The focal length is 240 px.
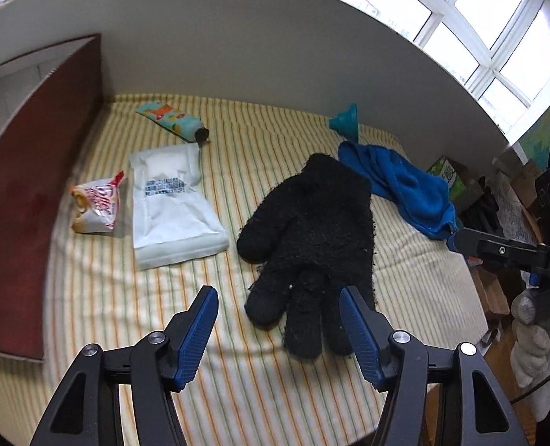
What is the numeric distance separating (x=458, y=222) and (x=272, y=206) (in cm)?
71.6

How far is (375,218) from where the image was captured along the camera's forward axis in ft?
0.89

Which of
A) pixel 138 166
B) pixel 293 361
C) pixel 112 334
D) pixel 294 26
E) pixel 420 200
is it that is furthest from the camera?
pixel 420 200

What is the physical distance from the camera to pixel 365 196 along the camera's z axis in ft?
0.80

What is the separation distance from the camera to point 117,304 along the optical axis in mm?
138

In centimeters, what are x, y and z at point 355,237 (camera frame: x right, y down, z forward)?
(7.6, 1.4, 22.0)

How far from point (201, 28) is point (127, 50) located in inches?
3.71

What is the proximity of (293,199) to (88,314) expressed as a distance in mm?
196

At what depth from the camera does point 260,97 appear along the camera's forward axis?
31.5 cm

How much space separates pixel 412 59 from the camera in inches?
10.99

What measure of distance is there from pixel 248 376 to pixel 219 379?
0.02 m

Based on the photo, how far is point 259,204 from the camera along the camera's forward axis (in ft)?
0.74

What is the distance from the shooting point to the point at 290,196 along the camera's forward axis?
0.22 m

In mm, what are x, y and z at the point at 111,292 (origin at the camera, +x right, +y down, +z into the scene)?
(-118, 50, 140)

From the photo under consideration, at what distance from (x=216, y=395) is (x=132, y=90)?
34.7cm

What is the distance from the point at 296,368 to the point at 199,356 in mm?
100

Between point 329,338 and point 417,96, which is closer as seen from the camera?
point 329,338

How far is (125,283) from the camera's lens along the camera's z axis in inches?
5.83

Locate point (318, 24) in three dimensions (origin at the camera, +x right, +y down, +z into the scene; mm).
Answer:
(53, -250, 226)

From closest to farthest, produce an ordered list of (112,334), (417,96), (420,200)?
(112,334)
(420,200)
(417,96)

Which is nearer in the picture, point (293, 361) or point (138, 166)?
point (293, 361)

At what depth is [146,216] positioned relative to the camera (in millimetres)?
174

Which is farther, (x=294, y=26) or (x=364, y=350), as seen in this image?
(x=294, y=26)
